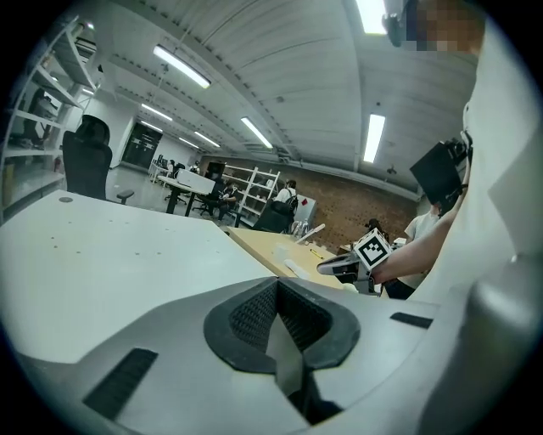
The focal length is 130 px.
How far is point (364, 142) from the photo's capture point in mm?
2008

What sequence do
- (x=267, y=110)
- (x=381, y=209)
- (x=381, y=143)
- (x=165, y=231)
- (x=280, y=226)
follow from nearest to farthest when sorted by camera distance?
(x=165, y=231)
(x=280, y=226)
(x=381, y=143)
(x=267, y=110)
(x=381, y=209)

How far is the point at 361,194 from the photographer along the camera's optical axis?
122.16 inches

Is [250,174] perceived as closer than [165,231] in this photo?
No

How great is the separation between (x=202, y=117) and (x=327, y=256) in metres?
5.09

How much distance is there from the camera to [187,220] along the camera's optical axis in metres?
0.56

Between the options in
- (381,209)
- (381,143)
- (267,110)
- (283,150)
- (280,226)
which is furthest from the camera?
(283,150)

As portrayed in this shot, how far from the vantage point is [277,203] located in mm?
1811

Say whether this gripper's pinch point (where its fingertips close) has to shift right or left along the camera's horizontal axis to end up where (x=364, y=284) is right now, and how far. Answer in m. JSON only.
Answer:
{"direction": "right", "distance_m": 0.215}

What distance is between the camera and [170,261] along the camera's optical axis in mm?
265

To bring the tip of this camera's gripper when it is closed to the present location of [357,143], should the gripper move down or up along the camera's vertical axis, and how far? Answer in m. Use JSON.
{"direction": "up", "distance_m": 1.406}

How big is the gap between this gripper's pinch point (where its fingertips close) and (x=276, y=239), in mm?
854

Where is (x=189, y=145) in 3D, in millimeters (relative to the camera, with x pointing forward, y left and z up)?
(4623, 3730, 3101)

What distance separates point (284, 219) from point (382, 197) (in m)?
3.06

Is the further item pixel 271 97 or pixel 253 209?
pixel 253 209

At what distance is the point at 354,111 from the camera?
154.1 centimetres

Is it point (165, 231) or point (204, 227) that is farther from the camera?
point (204, 227)

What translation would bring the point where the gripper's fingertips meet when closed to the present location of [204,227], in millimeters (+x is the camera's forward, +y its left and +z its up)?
(477, 351, -2)

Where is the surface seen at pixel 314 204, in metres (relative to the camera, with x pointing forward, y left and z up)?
(3.104, -0.995, 0.293)

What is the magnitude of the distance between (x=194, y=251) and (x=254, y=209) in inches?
154.01

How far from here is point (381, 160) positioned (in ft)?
7.51

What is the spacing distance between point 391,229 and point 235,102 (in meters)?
4.93

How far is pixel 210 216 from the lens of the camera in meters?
3.34

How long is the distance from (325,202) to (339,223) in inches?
27.79

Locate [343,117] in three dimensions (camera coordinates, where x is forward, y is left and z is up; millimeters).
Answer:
(1785, -1222, 1752)

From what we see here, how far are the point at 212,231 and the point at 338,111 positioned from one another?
2.59 metres

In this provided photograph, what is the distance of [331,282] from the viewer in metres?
0.53
